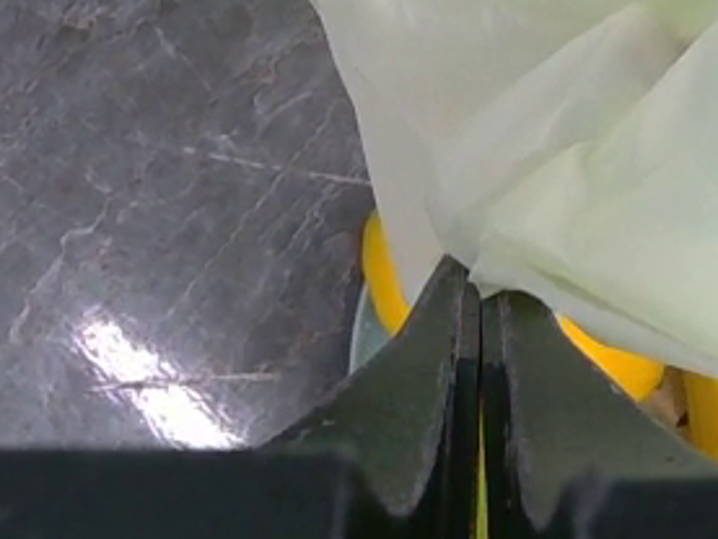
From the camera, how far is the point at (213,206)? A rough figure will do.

approx. 38 centimetres

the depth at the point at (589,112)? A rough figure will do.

approx. 13 centimetres

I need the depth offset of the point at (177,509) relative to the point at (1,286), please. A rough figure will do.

approx. -34 centimetres

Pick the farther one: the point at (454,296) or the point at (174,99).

the point at (174,99)

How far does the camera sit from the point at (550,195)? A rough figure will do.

approx. 13 centimetres

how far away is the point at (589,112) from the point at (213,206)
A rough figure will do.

approx. 26 centimetres

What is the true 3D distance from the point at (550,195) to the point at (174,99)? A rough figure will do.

approx. 27 centimetres

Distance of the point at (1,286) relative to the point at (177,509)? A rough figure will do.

approx. 36 centimetres

